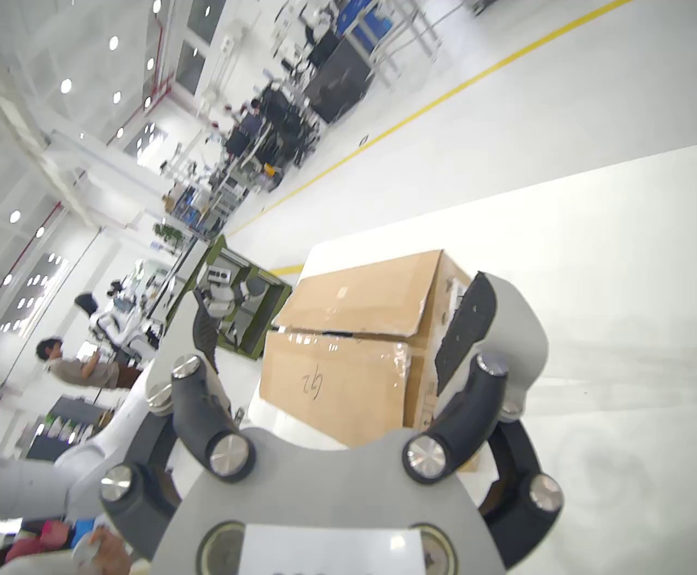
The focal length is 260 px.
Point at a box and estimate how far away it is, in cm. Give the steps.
Position in the image: (349, 366)
Edges: (333, 437), (381, 261)
Span in the image = sqrt((381 - 333)^2 + (437 - 261)^2) = 182 px
Actual span ≈ 24.5 cm
Distance from the camera = focal length * actual span / span in the image = 260 * 24.5 / 182 = 35.0 cm
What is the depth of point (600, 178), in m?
0.36
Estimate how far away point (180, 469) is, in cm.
211.9
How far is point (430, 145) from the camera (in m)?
2.02
